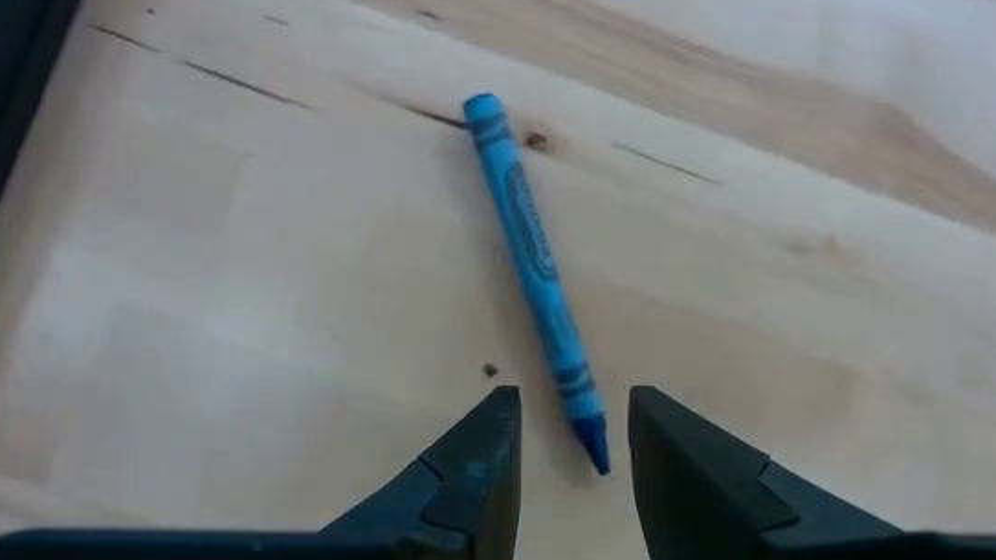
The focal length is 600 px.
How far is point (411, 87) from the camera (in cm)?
14.2
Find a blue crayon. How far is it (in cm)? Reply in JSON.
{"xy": [488, 125], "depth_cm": 13.6}
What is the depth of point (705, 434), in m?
0.084
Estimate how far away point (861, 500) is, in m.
0.142
